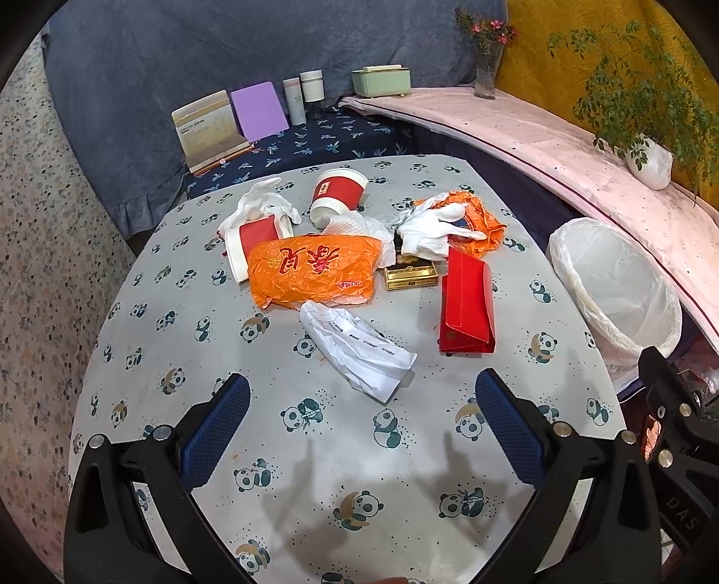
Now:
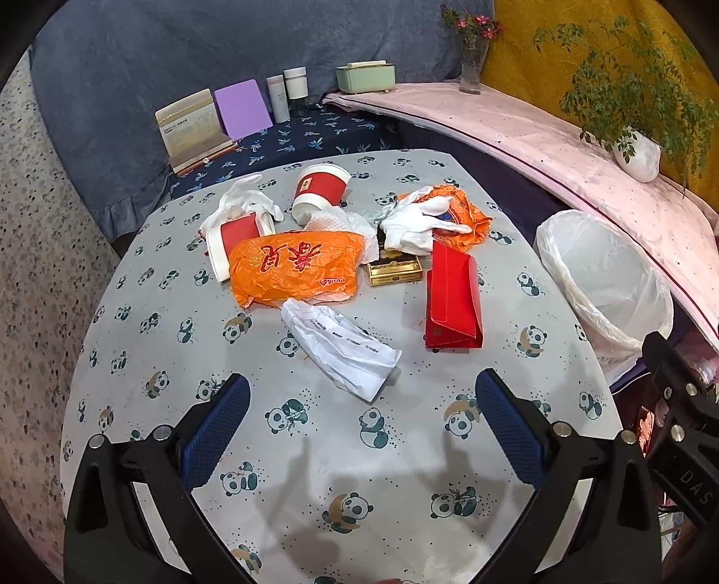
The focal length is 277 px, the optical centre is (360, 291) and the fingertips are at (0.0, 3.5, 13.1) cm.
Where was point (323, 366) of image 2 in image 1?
[340, 367]
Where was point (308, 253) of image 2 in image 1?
[327, 256]
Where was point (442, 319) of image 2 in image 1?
[456, 324]
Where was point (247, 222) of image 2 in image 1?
[266, 224]
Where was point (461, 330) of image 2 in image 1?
[475, 335]
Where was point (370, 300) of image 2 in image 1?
[387, 304]
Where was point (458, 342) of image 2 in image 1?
[471, 346]
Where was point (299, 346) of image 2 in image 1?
[316, 347]
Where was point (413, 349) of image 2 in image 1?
[427, 353]
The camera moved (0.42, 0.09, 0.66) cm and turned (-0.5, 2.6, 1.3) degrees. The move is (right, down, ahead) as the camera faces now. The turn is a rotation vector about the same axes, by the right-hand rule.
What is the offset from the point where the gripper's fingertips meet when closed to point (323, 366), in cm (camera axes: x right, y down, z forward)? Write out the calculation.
In image 1: (340, 367)
Lens distortion: small
Corrected for the turn = (340, 367) rotated by (0.5, -2.6, -1.3) degrees = (329, 365)
Shift in x = 329 - 323 = 6 px, too small to triangulate
Depth ≈ 21.7 cm
Right of the camera ≈ -3.0 cm
Down from the camera ≈ 6.1 cm
From the fingertips = (right, down, depth) - fingertips = (-3.0, 6.1, 21.7) - (0.0, 3.5, 13.1) = (-3.0, 2.6, 8.6) cm
Between the fingers? no
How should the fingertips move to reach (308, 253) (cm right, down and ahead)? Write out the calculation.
In image 1: (327, 256)
Lens distortion: small
Corrected for the turn = (327, 256) rotated by (0.5, -2.6, -1.3) degrees = (313, 254)
Shift in x = 313 - 308 = 5 px, too small to triangulate
Depth ≈ 27.5 cm
Right of the camera = (x - centre x) * depth / focal length = (308 - 360) * 27.5 / 277 = -5.2 cm
Down from the camera = (y - centre y) * depth / focal length = (253 - 291) * 27.5 / 277 = -3.8 cm
From the fingertips = (right, down, depth) - fingertips = (-5.2, -3.8, 27.5) - (0.0, 3.5, 13.1) = (-5.2, -7.3, 14.4) cm
Between the fingers? no
